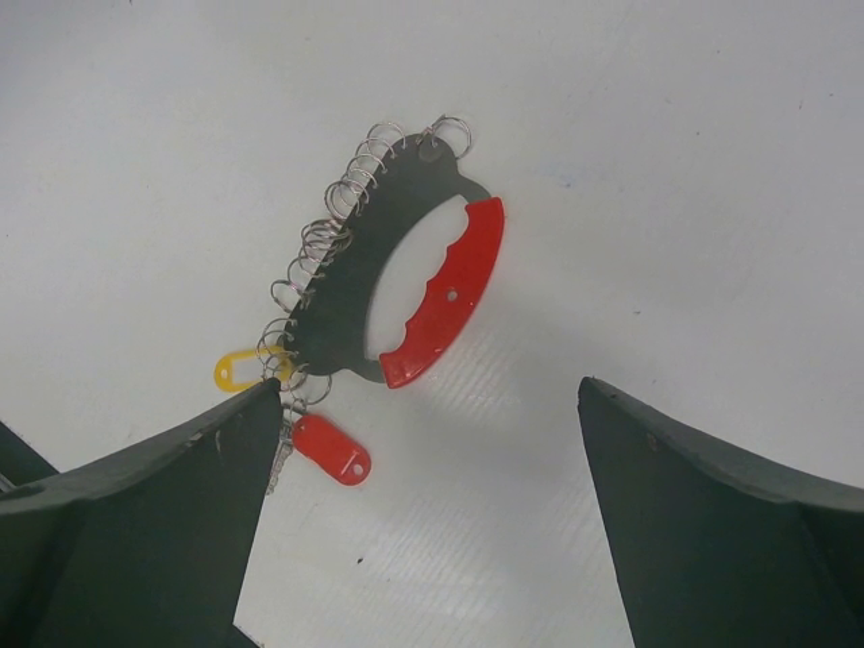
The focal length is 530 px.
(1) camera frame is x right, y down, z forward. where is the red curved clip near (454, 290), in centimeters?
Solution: (1.1, -2.2, 28.6)
